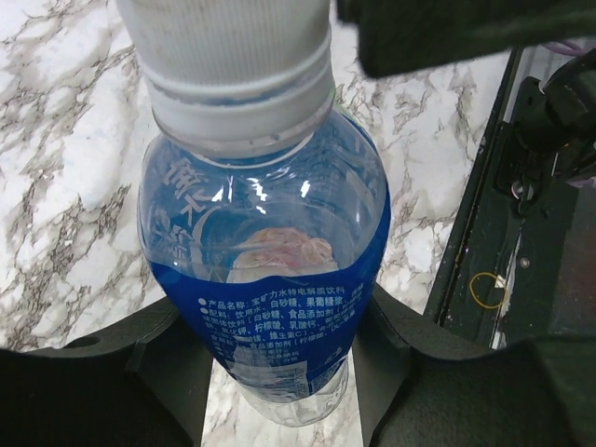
I'd like to know the distance between pixel (414,277) and pixel (182,187). [cm] Format: JSON
Answer: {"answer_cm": 40.2}
Camera-to-pixel (7,144) range? [cm] Format: JSON
Answer: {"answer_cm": 42.5}
I'd like to know which is nearer the camera: pixel (196,223) or pixel (503,123). Format: JSON
Answer: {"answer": "pixel (196,223)"}
What's the z-distance of pixel (470,68) from the camera? [cm] Format: JSON
Answer: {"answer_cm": 53.9}
Tell me: pixel (182,187) or pixel (455,381), which is nearer the camera? Format: JSON
Answer: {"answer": "pixel (455,381)"}
